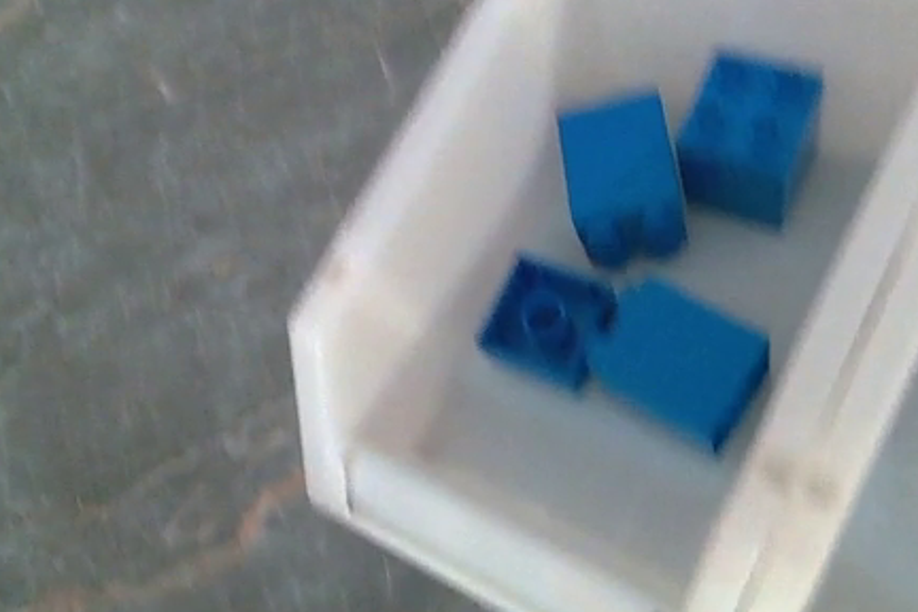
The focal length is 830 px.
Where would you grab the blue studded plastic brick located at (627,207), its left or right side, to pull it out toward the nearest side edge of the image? Right.
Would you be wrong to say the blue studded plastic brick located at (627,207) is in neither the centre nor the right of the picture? Yes.
